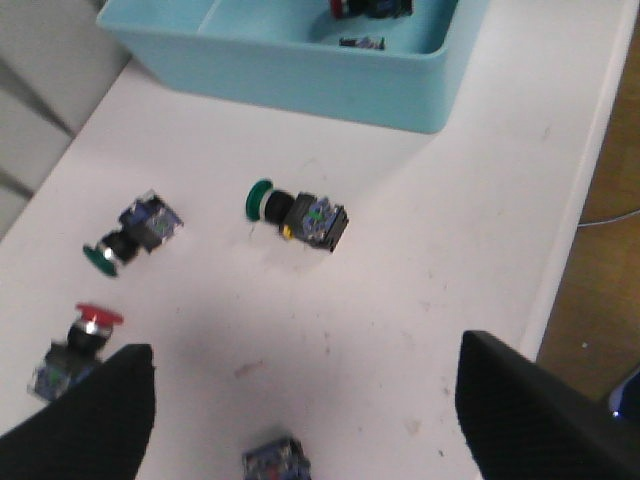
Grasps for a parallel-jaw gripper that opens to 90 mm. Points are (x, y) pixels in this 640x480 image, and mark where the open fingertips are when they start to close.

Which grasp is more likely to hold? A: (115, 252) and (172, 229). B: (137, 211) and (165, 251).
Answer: B

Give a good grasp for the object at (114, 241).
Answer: [[107, 282], [175, 198]]

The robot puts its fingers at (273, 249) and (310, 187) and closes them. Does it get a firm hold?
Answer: Yes

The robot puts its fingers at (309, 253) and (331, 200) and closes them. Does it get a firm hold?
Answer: Yes

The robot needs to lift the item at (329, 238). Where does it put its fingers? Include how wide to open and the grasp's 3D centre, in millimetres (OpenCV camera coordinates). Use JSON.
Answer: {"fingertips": [[283, 252], [313, 191]], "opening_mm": 57, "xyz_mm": [-17, 2, 391]}

